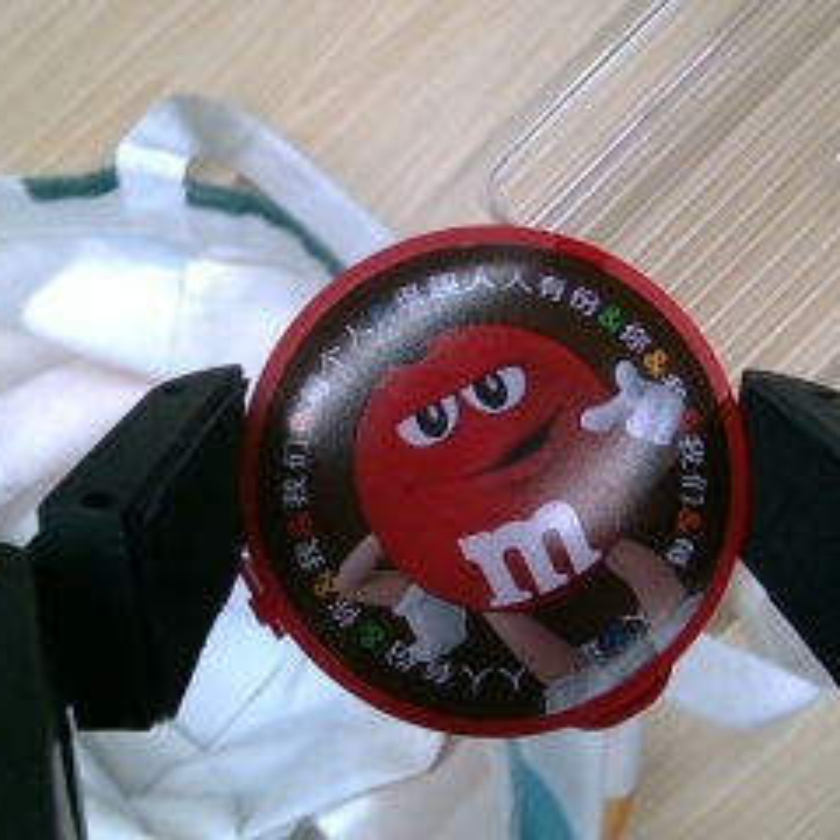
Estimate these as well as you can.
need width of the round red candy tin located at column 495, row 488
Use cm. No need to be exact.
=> 6 cm
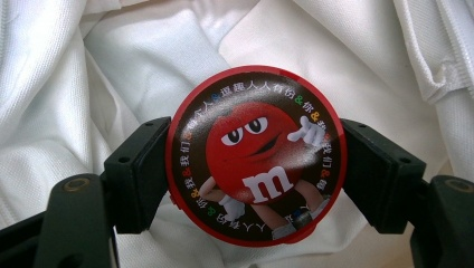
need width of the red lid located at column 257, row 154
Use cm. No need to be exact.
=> 6 cm
